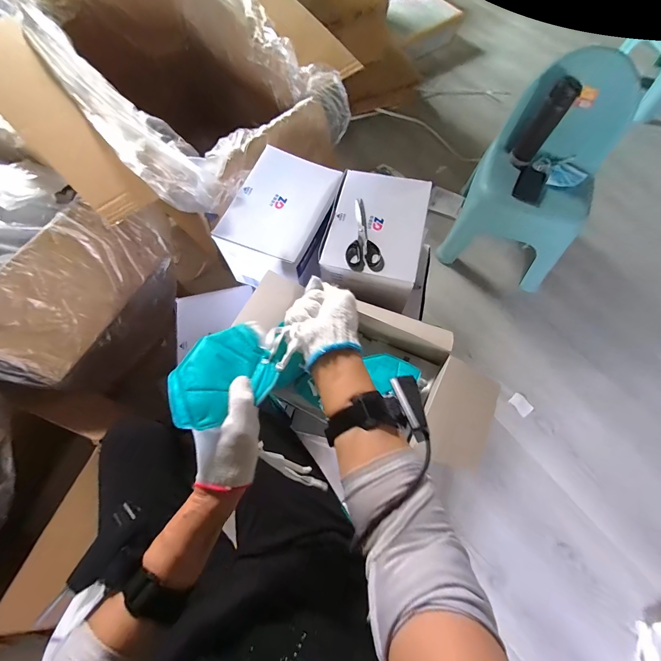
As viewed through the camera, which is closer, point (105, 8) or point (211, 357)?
point (211, 357)

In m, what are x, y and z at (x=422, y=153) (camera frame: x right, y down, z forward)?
(0.461, -0.883, 1.629)

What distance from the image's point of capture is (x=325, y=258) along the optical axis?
0.649 m

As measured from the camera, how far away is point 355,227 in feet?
2.242

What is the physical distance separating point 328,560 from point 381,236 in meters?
0.571

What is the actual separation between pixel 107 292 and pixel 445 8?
235.0cm

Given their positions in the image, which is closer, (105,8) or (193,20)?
(105,8)

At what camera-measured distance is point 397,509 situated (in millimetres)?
283

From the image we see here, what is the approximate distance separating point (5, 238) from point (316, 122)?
759 millimetres

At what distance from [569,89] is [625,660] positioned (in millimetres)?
1486

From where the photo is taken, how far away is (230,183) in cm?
72.9

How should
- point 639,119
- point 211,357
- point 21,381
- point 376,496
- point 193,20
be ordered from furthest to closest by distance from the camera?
point 639,119
point 193,20
point 21,381
point 211,357
point 376,496

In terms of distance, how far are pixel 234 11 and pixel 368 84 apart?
0.902 m

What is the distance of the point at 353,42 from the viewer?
1.415m

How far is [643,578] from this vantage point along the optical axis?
88.8 cm

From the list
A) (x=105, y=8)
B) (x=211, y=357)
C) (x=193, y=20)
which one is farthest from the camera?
(x=193, y=20)

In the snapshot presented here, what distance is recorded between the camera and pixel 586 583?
0.877m

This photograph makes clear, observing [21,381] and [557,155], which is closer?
[21,381]

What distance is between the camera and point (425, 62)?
1851mm

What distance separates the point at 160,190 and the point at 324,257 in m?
0.376

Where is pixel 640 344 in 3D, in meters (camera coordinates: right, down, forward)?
(1.423, 0.062, 1.497)

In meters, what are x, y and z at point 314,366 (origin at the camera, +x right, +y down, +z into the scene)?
(-0.019, 0.042, 0.376)

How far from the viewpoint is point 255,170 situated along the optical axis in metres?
0.734
